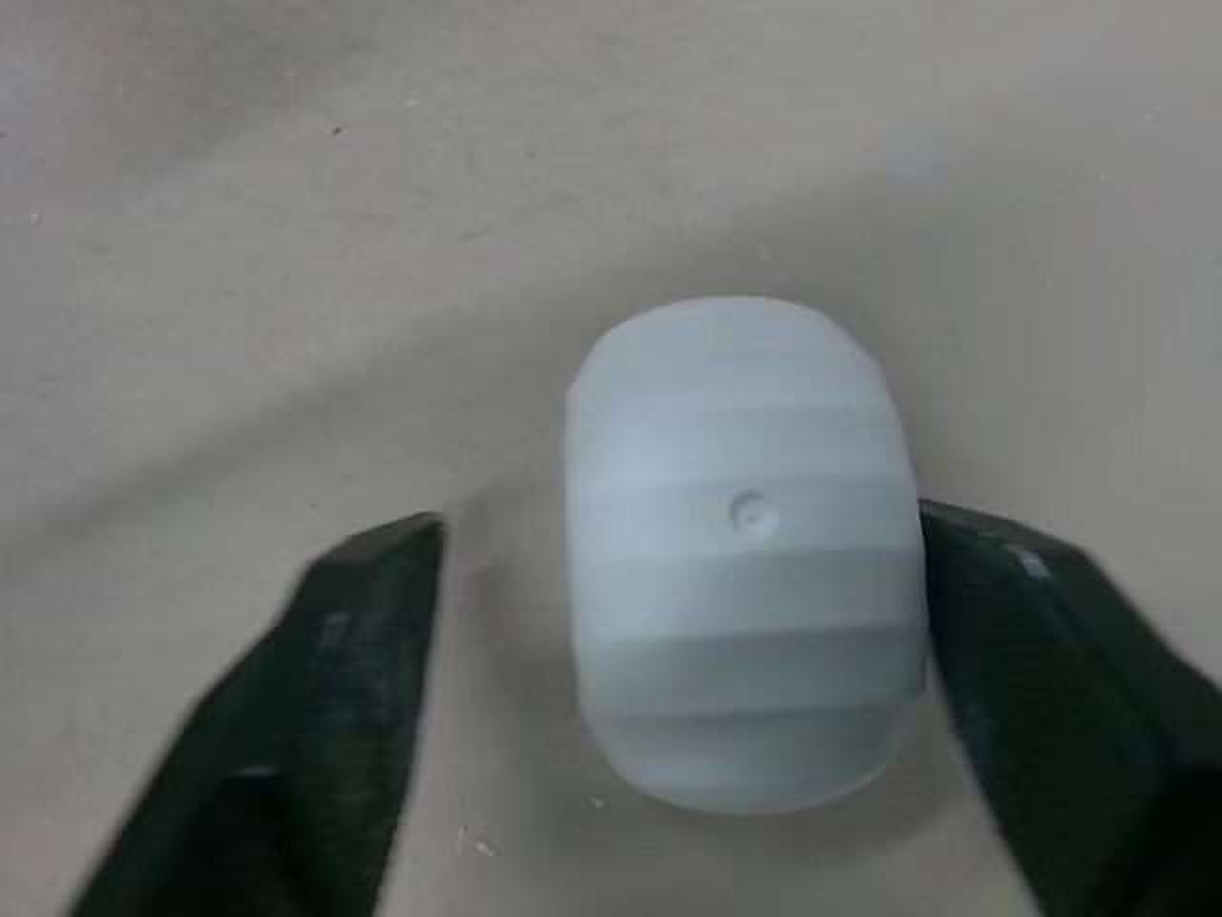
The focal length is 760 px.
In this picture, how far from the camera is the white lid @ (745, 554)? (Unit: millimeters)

about 79 mm

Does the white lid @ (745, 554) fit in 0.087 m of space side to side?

yes

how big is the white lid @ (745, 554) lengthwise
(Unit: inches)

about 2.5 in

